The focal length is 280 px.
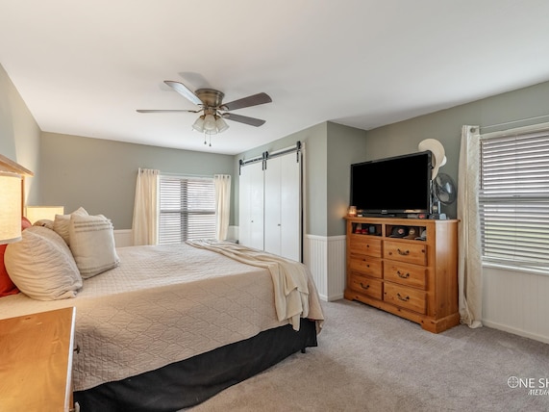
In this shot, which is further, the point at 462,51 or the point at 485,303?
the point at 485,303

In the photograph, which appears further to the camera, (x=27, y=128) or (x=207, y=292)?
(x=27, y=128)

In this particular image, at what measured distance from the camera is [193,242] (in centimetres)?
351

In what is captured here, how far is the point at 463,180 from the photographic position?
2.90 metres

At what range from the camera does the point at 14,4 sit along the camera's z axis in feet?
5.16

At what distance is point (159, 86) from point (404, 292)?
326cm

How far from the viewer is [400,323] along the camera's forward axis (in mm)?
2914

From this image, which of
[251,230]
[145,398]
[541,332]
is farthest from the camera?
[251,230]

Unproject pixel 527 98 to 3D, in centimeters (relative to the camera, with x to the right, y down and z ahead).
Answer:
(241, -102, 261)

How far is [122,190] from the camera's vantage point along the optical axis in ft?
15.3

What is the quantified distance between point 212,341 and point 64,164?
3.98 m

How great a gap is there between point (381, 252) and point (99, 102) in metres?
3.58

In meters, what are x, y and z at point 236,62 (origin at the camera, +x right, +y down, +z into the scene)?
(-0.30, -1.13, 2.18)

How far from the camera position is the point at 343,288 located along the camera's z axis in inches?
149

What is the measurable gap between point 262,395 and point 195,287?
33.1 inches

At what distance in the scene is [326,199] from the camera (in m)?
3.65

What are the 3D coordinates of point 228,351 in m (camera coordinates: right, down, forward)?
(-0.32, 1.00, 1.91)

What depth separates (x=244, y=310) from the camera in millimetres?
1954

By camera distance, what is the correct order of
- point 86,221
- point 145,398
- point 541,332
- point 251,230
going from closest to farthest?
point 145,398 → point 86,221 → point 541,332 → point 251,230

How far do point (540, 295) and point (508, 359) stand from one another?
0.77 m

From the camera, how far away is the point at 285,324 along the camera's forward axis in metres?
2.18

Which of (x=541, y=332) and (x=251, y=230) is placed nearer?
(x=541, y=332)

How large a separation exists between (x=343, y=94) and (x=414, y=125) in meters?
1.31
